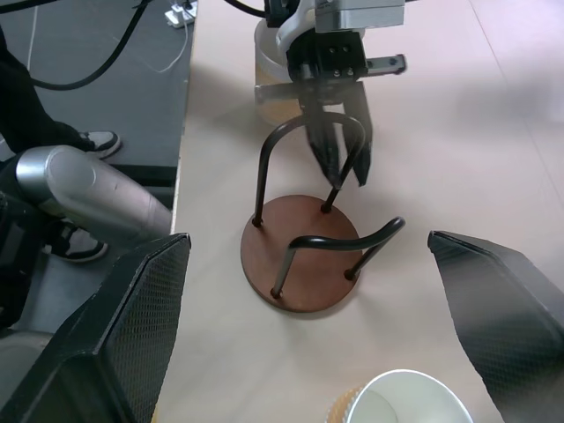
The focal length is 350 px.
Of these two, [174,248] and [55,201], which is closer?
[174,248]

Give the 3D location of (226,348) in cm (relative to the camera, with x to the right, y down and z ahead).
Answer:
(-4.0, 10.4, 26.4)

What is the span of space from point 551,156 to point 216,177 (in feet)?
1.226

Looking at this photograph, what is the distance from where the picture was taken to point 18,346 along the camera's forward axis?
37.3 centimetres

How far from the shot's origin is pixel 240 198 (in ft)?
1.062

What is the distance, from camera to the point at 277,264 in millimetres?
292

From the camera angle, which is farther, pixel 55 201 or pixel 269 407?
pixel 55 201

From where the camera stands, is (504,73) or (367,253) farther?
(504,73)

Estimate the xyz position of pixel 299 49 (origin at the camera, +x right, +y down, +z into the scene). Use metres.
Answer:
(0.014, -0.110, 0.236)

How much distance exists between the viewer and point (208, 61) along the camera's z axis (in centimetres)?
39.9

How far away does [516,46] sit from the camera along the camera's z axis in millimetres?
474

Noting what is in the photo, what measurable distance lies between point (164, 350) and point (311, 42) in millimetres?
215

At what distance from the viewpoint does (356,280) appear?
0.968ft

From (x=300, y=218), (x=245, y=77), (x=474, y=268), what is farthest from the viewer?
(x=245, y=77)

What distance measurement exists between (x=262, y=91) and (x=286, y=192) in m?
0.107

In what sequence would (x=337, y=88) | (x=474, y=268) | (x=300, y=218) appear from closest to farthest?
(x=474, y=268) → (x=337, y=88) → (x=300, y=218)

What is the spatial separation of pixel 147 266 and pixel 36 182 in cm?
40.5

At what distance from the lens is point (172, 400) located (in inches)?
9.61

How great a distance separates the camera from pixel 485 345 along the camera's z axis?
7.6cm

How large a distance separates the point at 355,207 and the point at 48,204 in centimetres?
34.8

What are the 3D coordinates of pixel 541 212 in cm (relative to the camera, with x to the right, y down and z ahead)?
(27.0, 0.1, 35.4)

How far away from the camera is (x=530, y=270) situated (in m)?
0.071

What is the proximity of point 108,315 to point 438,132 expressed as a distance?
1.312 ft
